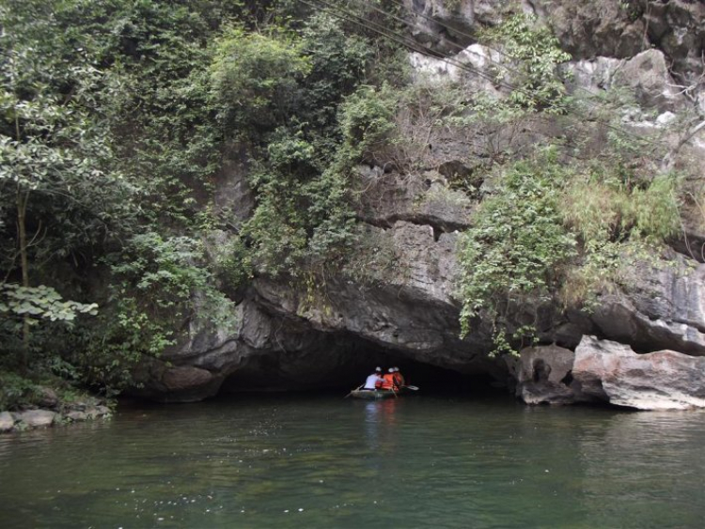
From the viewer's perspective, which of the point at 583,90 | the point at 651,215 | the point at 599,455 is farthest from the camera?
the point at 583,90

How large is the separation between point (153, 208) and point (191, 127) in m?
2.60

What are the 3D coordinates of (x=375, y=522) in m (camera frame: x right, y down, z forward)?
(0.21, 2.37, 5.38)

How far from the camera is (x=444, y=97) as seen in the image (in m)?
14.8

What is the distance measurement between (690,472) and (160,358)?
436 inches

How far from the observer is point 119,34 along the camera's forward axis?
15.2 m

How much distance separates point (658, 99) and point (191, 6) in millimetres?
12871

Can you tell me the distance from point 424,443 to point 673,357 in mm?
5958

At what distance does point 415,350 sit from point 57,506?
400 inches

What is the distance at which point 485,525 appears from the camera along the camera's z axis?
528cm

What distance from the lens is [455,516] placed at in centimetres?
555

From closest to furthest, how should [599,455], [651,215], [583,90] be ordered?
[599,455], [651,215], [583,90]

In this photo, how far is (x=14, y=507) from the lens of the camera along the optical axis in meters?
5.93

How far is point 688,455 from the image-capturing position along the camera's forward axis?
7871mm

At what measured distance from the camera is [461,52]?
16312 mm

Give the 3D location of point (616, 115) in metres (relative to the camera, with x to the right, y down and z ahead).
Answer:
(6.44, -3.65, 14.33)

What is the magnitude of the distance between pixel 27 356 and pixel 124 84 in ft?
22.9

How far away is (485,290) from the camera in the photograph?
39.8ft

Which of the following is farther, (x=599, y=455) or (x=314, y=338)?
(x=314, y=338)

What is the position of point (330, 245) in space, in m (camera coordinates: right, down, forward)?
(-0.52, -0.45, 13.91)

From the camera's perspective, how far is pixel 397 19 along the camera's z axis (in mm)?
16344

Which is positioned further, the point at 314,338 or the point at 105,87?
the point at 314,338
